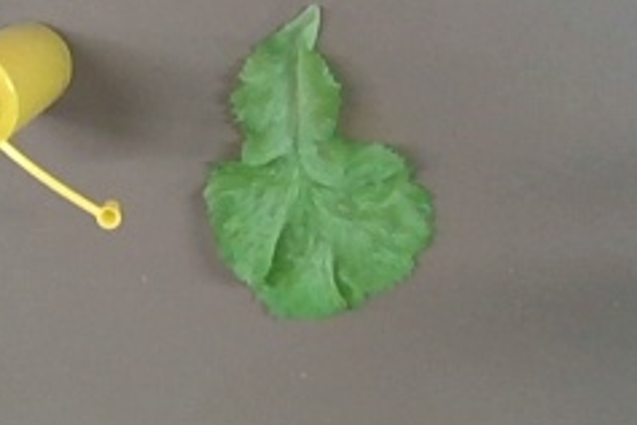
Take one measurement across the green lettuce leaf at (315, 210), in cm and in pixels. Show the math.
True size ≈ 13.9 cm
Opposite edges: (240, 82), (367, 298)
Size in the image = √((367 − 240)² + (298 − 82)²) = 251 px
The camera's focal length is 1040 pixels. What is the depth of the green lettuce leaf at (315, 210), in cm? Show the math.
Depth = focal length × true size ÷ size in the image = 1040 × 13.9 ÷ 251 = 57.6 cm
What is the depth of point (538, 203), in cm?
57.0
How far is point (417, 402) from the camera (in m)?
0.593
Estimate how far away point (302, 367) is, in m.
0.592
